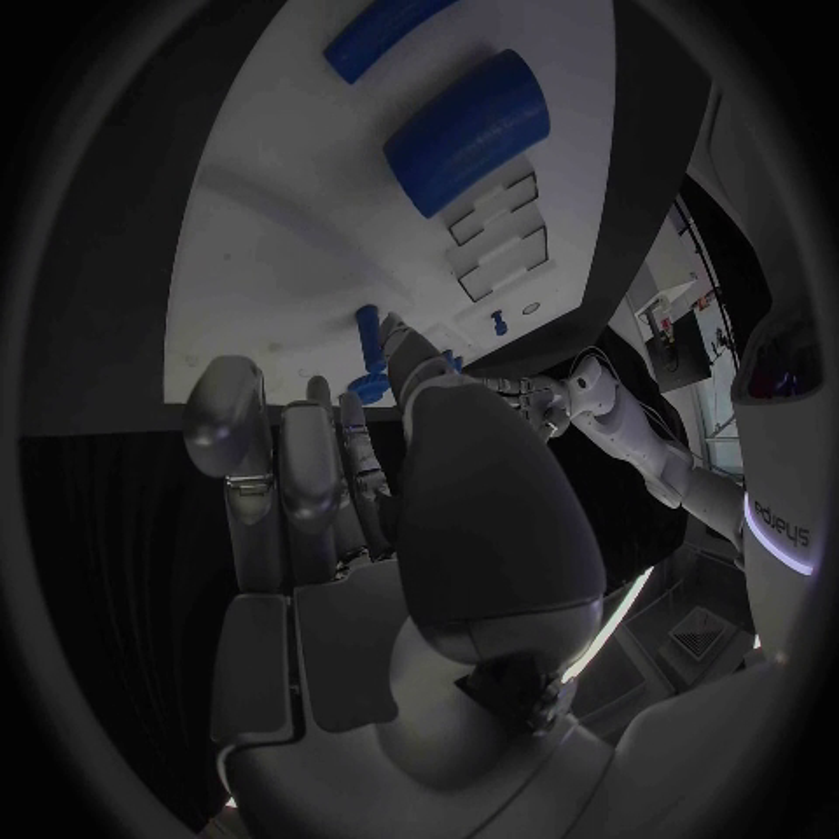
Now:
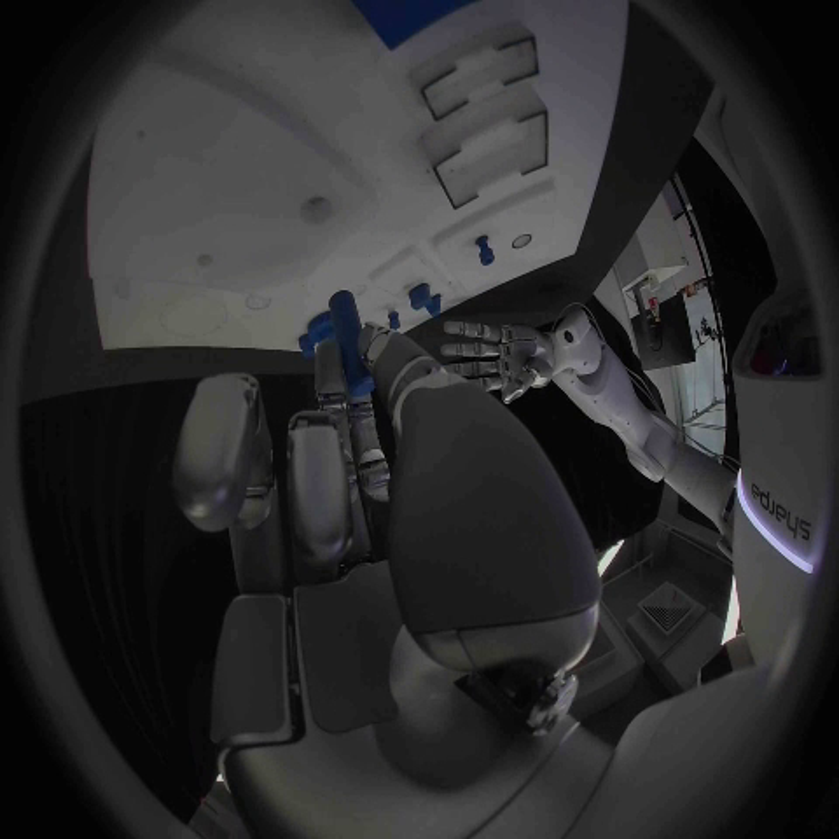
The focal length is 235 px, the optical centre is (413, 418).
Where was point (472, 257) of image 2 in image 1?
[489, 327]
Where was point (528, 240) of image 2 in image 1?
[537, 306]
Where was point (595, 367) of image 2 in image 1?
[610, 407]
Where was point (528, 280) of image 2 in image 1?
[540, 332]
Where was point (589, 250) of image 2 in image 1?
[594, 301]
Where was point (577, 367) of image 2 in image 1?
[593, 409]
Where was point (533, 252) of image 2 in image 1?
[542, 313]
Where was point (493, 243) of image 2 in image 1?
[506, 317]
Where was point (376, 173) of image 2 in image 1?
[411, 279]
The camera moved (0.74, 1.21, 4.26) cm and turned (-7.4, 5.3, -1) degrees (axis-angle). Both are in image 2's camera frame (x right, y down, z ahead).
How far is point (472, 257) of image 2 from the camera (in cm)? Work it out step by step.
Same point in image 1: (489, 327)
Lens distortion: too large to triangulate
Depth ≈ 22.2 cm
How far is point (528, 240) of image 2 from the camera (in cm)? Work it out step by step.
Same point in image 1: (537, 306)
Lens distortion: too large to triangulate
Depth ≈ 20.3 cm
